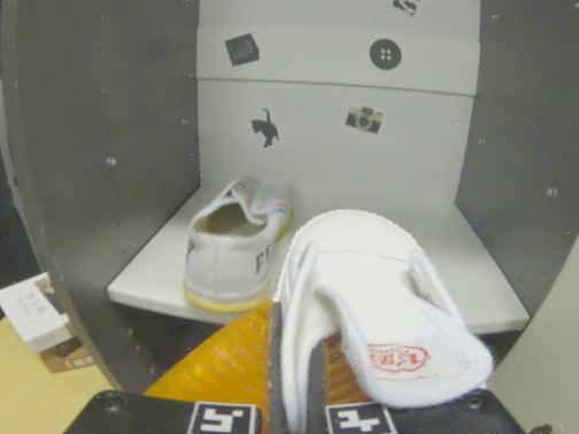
For this image, determine the depth of the bottom shelf at (471, 256). Report lengths in cm.

33.9 cm

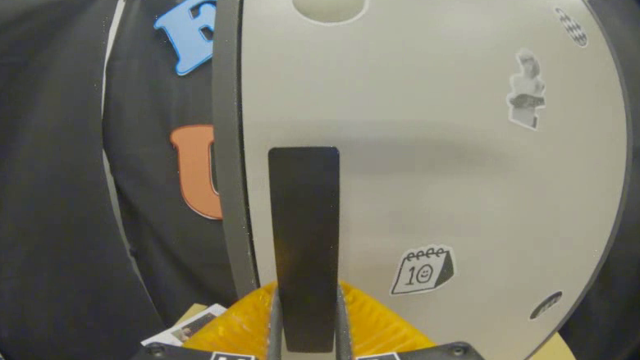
For this image, determine the depth of the printed card at (185, 327). Report lengths in cm.

45.8 cm

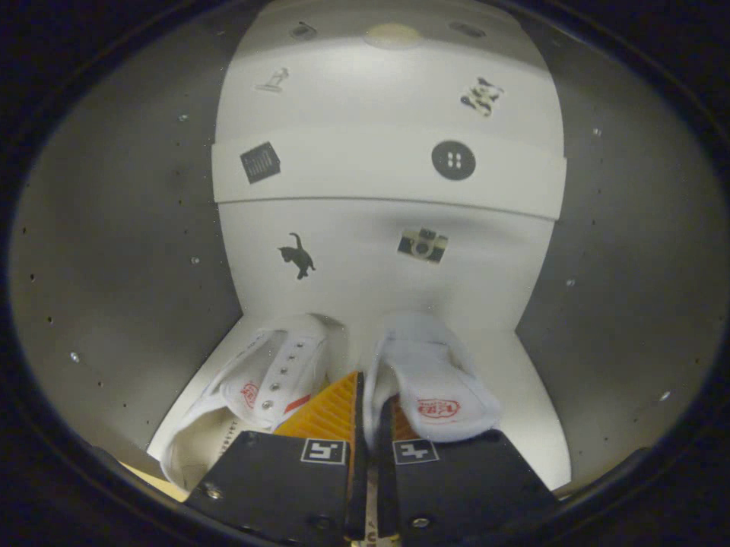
For this image, determine the depth of the white back panel at (360, 273). Report lengths in cm.

23.5 cm

